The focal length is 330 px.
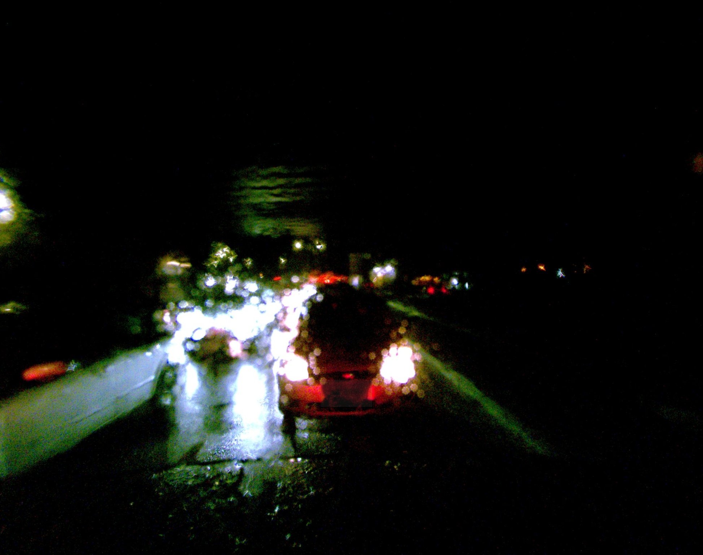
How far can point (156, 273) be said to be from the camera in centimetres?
2094

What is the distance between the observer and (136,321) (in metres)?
4.09

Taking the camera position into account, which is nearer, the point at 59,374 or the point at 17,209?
the point at 59,374

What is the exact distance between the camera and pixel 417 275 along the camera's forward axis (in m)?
72.5

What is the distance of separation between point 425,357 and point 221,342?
4921 millimetres

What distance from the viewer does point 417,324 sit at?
11779mm

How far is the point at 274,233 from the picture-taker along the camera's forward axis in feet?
71.6

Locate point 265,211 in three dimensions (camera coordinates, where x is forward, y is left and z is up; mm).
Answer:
(15256, 3974, 3040)

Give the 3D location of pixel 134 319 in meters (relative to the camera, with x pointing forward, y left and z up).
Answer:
(4.15, 2.77, -0.54)

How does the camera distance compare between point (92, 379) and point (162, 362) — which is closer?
point (92, 379)

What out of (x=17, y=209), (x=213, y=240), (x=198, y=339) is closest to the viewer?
(x=198, y=339)

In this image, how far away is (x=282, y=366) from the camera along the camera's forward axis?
12.5ft

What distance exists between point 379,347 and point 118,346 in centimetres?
326

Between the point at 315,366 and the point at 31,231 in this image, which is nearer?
the point at 315,366

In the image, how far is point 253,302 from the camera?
32.1 feet

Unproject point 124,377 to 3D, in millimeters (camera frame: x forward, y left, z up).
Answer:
(3485, 2447, -1081)

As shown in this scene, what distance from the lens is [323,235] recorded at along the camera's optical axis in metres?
22.4

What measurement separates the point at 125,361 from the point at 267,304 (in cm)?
769

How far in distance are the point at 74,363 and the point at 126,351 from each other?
93cm

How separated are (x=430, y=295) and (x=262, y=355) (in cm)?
2070

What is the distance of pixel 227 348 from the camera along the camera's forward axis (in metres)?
8.15

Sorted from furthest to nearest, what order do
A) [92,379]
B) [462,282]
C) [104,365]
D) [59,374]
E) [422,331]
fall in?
1. [462,282]
2. [422,331]
3. [104,365]
4. [92,379]
5. [59,374]

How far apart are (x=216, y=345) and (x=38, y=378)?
5.53 m
